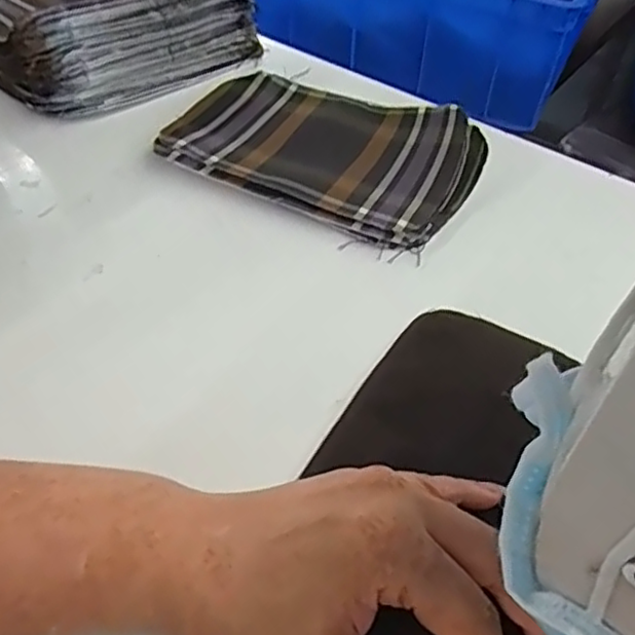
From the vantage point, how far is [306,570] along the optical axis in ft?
0.706

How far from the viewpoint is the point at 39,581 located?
21.3cm

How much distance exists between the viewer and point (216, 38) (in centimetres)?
54.7

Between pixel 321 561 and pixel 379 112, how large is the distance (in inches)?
14.99

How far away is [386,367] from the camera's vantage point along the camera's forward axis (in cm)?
34.4

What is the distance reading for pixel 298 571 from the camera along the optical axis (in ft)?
0.706

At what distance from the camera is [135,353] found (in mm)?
438

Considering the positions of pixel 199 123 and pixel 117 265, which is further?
pixel 199 123

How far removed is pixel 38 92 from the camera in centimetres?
47.8

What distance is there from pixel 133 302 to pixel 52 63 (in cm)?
18.7

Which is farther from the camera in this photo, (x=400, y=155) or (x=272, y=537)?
(x=400, y=155)

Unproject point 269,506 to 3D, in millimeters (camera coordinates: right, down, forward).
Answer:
(-17, 67, 237)

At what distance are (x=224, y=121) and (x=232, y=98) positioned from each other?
0.034 meters

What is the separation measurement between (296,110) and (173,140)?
0.343 ft

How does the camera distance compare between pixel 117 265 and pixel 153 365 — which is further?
pixel 153 365

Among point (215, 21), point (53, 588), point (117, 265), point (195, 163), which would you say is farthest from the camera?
point (215, 21)

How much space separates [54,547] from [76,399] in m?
0.224

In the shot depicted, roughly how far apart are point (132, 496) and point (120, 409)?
233 millimetres

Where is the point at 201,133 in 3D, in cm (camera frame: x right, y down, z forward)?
(-8.2, -13.1, 47.4)

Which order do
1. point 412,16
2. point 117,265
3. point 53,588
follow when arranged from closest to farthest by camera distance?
1. point 53,588
2. point 117,265
3. point 412,16

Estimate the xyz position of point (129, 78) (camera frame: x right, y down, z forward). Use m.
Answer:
(-0.142, -0.181, 0.505)

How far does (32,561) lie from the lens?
21.4 cm

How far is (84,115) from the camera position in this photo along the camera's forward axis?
49.7 cm
